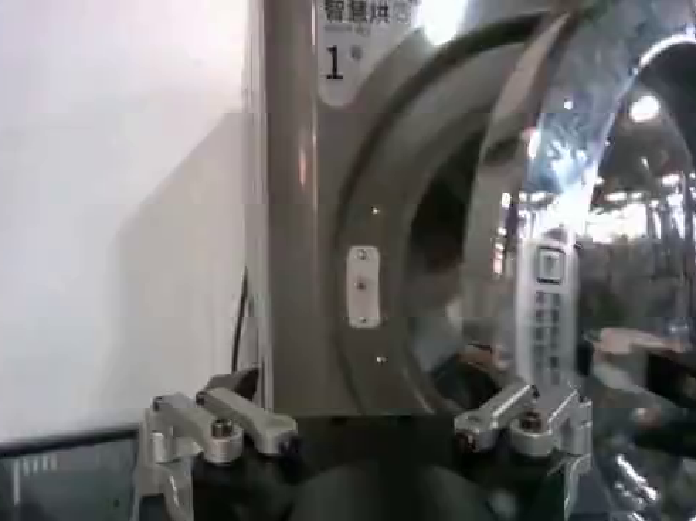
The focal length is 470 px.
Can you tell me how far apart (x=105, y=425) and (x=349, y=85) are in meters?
1.004

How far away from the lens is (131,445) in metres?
0.937

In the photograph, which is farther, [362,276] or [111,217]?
[111,217]

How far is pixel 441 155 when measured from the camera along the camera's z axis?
0.500 metres

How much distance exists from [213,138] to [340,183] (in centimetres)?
80.5

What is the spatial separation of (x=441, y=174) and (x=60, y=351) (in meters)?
0.975

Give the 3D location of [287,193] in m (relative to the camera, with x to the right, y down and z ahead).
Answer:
(-0.060, -0.066, 0.461)

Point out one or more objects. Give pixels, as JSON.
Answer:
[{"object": "door", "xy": [556, 170]}]

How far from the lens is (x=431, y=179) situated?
1.651ft

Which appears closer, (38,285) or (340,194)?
(340,194)

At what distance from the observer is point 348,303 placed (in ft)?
1.576

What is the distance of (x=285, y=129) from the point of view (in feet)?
1.504

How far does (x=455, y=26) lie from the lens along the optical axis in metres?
0.465

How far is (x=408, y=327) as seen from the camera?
0.510 metres

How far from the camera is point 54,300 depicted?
1.047 metres

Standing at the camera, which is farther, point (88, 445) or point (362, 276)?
point (88, 445)

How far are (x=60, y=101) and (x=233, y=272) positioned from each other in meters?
0.547

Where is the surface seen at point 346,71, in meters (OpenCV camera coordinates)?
(-0.001, -0.181, 0.450)
